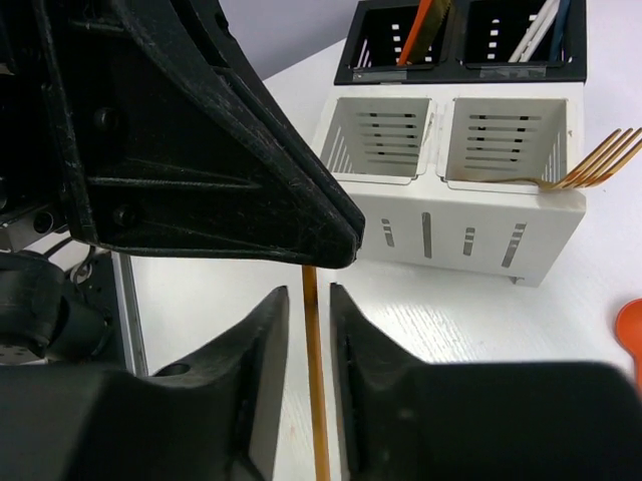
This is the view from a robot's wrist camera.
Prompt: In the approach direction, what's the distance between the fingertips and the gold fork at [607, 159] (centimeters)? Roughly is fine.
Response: about 8 centimeters

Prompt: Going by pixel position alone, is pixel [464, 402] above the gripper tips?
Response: no

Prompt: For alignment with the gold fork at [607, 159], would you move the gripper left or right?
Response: right

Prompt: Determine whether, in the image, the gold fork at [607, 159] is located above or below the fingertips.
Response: above

